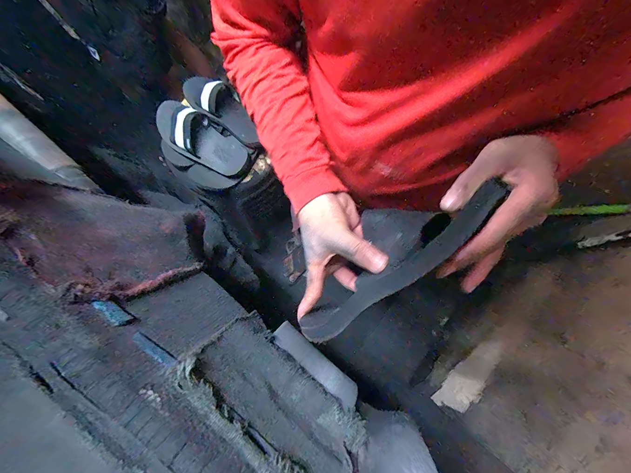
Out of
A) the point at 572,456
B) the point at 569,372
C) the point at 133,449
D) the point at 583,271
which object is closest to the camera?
the point at 133,449

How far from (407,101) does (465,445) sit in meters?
0.836

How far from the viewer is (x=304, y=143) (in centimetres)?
30.9

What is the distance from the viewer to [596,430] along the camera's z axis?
48.8 centimetres

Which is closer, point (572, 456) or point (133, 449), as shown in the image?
point (133, 449)

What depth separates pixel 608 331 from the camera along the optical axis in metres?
0.582

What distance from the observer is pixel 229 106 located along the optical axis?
26.47 inches

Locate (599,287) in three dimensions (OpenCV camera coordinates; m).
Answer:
(0.656, 0.119, 0.644)

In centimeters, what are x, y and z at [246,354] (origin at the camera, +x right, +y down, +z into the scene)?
(-5.9, 10.1, 24.0)

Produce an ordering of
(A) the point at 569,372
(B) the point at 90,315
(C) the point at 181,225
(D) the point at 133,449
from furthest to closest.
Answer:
(A) the point at 569,372, (C) the point at 181,225, (B) the point at 90,315, (D) the point at 133,449

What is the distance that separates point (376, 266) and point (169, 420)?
0.594 ft

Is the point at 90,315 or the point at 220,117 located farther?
the point at 220,117

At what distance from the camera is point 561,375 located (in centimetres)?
62.3

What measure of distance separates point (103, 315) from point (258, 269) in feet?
1.897

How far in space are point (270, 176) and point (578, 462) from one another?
82.8 cm

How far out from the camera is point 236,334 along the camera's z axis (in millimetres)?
247

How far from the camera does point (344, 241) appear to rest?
10.48 inches

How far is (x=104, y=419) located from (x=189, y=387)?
4.4 cm

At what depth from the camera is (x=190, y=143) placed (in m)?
0.642

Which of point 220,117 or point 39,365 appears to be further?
point 220,117

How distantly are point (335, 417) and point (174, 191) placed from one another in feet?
2.014

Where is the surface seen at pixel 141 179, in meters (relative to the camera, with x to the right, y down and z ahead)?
(-0.413, -0.134, 0.661)

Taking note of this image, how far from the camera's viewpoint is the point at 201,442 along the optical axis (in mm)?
162
